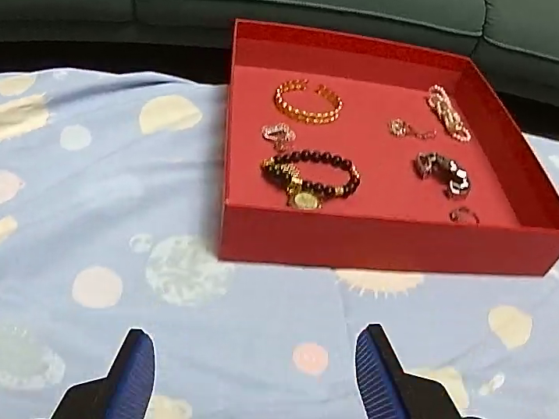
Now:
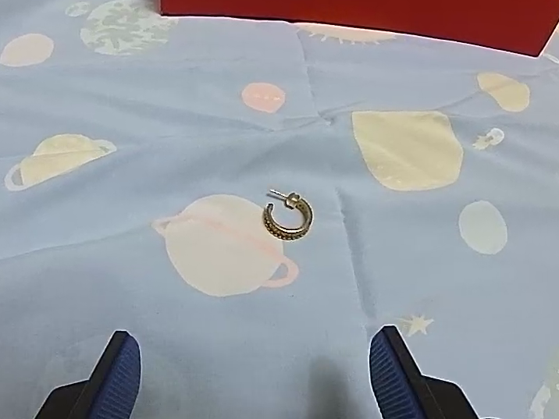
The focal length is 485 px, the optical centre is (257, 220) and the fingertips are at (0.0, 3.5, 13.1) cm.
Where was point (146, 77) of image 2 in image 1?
[210, 336]
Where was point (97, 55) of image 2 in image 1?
[164, 303]
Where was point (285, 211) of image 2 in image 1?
out of view
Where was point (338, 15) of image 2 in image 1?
[374, 260]
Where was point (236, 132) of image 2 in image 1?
[289, 396]
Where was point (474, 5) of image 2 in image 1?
[494, 249]
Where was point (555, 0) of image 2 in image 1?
out of view
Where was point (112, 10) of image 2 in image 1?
[173, 249]
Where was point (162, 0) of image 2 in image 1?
[220, 249]
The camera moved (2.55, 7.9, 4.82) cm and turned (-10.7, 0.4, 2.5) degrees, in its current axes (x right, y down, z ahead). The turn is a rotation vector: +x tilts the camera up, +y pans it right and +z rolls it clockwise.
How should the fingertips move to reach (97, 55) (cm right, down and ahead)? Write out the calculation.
Match in image 1: (164, 303)
Lens distortion: too large to triangulate
Estimated depth ~ 21.6 cm
Right of the camera ~ -7.8 cm
Down from the camera ~ -8.0 cm
Offset = (right, down, depth) - fingertips = (-7.8, -8.0, 21.6) - (0.0, 3.5, 13.1) = (-7.8, -11.5, 8.5) cm
Between the fingers? no
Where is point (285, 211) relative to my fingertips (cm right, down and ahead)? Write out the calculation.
Match in image 1: out of view, so can't triangulate
Estimated depth ~ 17.6 cm
Right of the camera = (x - centre x) * depth / focal length = (285 - 257) * 17.6 / 485 = 1.0 cm
Down from the camera = (y - centre y) * depth / focal length = (211 - 220) * 17.6 / 485 = -0.3 cm
Offset = (right, down, depth) - fingertips = (1.0, -0.3, 17.6) - (0.0, 3.5, 13.1) = (1.0, -3.8, 4.5) cm
Between the fingers? no
